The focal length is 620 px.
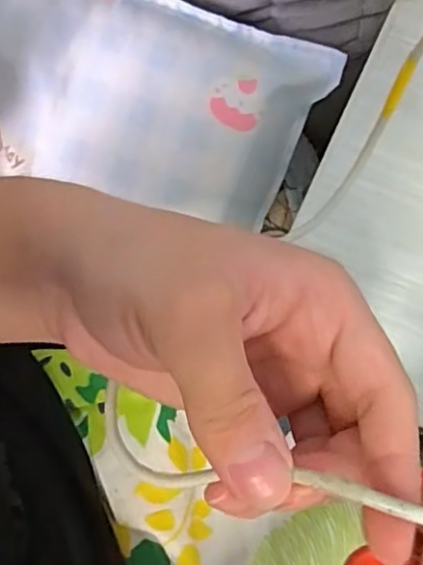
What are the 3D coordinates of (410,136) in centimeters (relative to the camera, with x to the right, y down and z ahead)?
(12.1, -8.9, 35.6)

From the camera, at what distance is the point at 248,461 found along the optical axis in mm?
169

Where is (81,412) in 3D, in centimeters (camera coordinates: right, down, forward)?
(-7.7, 7.8, 39.6)

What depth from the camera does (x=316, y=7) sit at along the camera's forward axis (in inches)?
15.46

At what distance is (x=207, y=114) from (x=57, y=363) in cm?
18.4

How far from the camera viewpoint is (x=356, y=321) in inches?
7.27

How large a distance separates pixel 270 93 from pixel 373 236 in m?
0.12

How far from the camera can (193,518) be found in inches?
14.77

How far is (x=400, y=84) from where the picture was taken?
9.71 inches

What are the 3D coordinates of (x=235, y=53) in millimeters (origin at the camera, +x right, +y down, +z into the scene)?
(17, -152, 401)

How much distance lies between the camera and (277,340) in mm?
197

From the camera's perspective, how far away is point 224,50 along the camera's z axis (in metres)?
0.40

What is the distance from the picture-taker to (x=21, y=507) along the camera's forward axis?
0.34 metres

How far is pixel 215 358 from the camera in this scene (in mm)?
161
